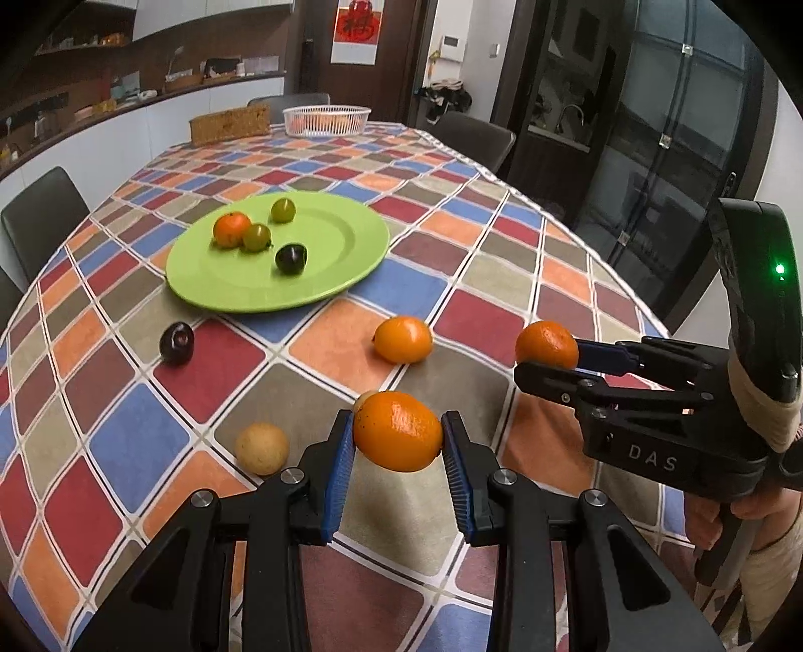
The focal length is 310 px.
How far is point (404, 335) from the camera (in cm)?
19.0
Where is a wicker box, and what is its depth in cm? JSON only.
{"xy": [249, 121], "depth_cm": 66.2}
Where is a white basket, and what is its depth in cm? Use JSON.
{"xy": [321, 118], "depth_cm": 63.5}
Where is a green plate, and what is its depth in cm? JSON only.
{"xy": [344, 236], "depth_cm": 29.6}
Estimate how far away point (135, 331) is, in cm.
18.9
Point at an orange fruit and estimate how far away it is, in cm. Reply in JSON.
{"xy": [397, 431], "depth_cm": 10.5}
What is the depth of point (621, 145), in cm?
87.3
